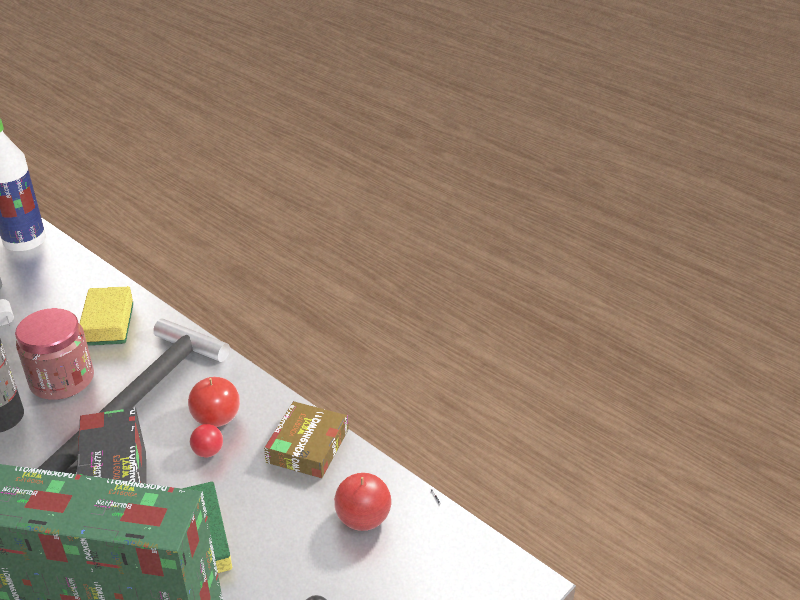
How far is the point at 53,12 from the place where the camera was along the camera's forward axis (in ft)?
13.266

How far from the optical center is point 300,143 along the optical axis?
10.499 ft

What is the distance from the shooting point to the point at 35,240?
1.514m

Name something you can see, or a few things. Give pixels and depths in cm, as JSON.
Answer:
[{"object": "jar", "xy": [54, 353], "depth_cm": 120.9}, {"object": "ball", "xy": [206, 440], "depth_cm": 115.5}]

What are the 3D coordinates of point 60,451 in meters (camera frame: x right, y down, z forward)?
(-0.404, 0.180, 1.152)

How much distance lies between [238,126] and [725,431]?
190.8cm

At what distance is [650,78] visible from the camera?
11.784 feet

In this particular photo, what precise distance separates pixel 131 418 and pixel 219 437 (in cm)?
10.7

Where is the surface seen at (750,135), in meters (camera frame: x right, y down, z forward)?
(1.180, -0.554, 3.260)

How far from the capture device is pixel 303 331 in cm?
245.5

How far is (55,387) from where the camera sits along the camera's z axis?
1.235m

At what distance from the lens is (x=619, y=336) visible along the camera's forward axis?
2447 mm

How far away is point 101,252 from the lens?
2.716m

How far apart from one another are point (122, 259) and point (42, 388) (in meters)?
1.505

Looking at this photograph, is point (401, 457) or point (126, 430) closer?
point (126, 430)

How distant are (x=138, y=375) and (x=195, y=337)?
9.0cm

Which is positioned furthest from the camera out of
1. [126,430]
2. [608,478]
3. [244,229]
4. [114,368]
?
[244,229]
